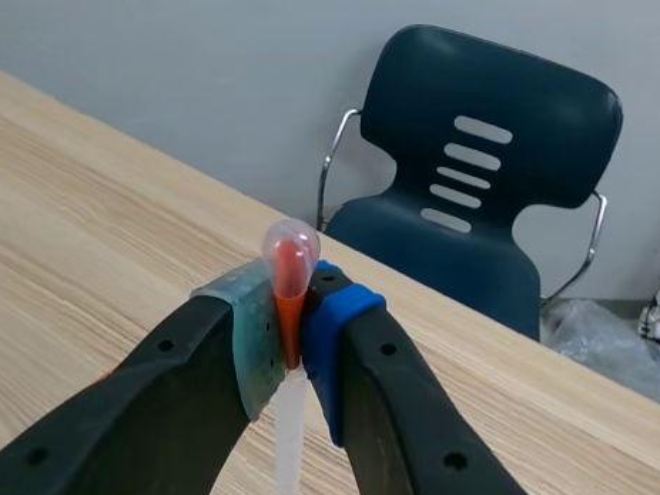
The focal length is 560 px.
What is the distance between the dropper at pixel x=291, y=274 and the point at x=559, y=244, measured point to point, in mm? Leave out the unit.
1503
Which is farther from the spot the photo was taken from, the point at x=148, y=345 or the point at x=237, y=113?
point at x=237, y=113
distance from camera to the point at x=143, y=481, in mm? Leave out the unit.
74
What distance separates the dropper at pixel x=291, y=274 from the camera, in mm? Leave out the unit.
103
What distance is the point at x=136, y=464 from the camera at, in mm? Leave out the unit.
73
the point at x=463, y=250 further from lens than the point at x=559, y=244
No
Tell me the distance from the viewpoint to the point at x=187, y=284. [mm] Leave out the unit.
449
